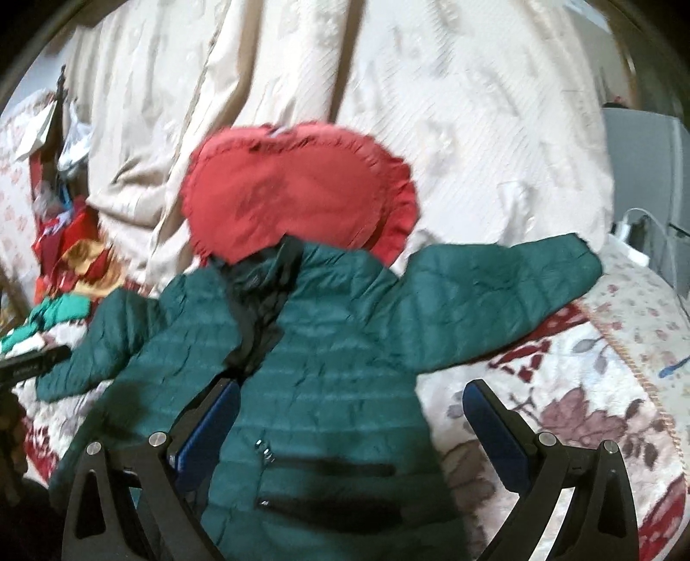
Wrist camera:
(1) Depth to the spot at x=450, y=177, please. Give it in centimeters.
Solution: Maybe 45.3cm.
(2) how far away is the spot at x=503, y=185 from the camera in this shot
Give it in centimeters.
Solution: Depth: 41.1cm.
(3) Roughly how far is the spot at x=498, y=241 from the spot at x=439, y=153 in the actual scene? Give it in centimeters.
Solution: It's about 21.6cm.
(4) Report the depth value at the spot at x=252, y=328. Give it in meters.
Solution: Somewhere near 0.383m.
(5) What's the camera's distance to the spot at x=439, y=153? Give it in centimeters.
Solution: About 45.1cm from the camera.
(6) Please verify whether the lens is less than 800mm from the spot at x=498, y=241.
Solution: Yes
